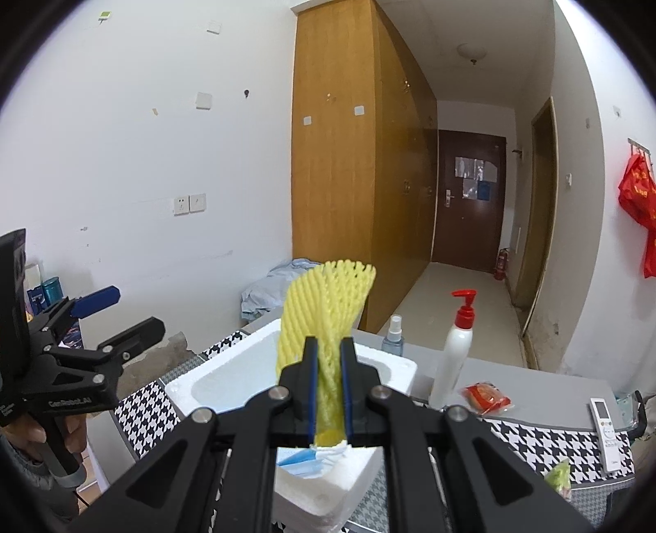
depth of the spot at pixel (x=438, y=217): 11.3 feet.
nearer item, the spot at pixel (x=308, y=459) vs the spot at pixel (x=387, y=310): The spot at pixel (x=308, y=459).
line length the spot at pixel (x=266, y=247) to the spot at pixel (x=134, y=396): 4.2 feet.
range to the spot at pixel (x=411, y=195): 6.7 feet.
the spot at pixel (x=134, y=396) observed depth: 1.1 feet.
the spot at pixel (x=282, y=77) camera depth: 4.1 feet.
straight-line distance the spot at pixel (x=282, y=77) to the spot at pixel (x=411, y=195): 4.7 feet.
